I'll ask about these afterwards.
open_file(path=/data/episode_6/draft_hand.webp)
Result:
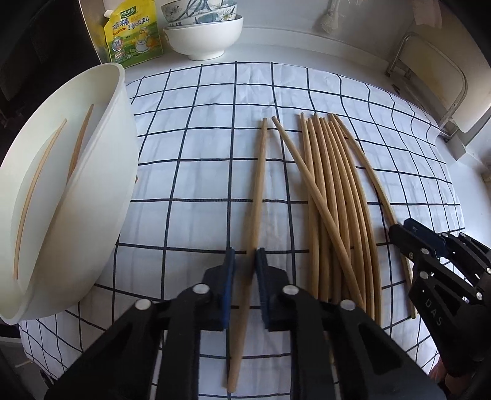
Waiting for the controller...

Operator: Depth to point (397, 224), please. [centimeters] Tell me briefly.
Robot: Point (397, 224) appears at a camera distance of 12.3 cm.
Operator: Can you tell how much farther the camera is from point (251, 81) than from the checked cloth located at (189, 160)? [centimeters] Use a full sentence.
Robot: The front-to-back separation from the checked cloth located at (189, 160) back to point (251, 81) is 4.1 cm.
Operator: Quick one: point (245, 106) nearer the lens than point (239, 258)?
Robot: no
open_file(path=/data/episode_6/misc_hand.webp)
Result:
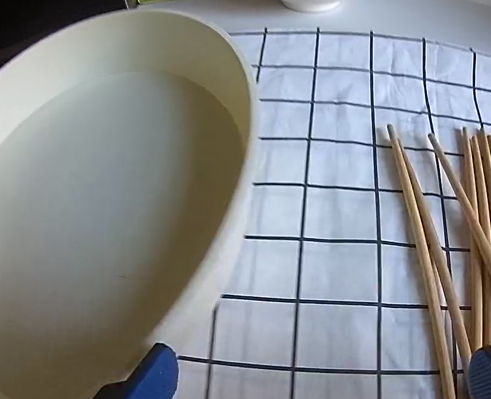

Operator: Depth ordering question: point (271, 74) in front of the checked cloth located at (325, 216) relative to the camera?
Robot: no
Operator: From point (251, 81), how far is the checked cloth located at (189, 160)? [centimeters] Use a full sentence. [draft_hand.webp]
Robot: As the crow flies, point (251, 81) to the checked cloth located at (189, 160) is 13.5 cm.
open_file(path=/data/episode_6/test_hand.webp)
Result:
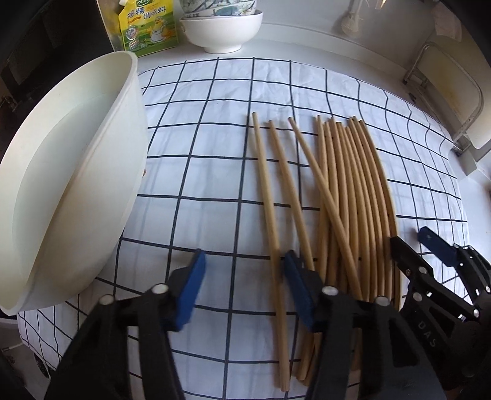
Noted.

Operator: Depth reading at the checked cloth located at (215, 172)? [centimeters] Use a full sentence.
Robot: From the lens, the checked cloth located at (215, 172) is about 14.8 cm away.
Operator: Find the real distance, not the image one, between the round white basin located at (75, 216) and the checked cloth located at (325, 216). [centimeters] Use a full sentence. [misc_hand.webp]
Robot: In the real scene, the round white basin located at (75, 216) and the checked cloth located at (325, 216) are separated by 16.5 cm, point to point.
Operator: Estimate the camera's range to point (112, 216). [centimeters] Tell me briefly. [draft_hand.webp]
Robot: The range from the camera to point (112, 216) is 10.4 cm.
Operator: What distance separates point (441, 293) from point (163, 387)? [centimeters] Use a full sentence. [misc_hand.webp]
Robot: The real-world distance between point (441, 293) and point (163, 387) is approximately 16.7 cm.
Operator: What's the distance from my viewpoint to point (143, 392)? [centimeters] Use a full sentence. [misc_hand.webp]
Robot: From where the picture was taken, point (143, 392) is about 8.7 cm away.
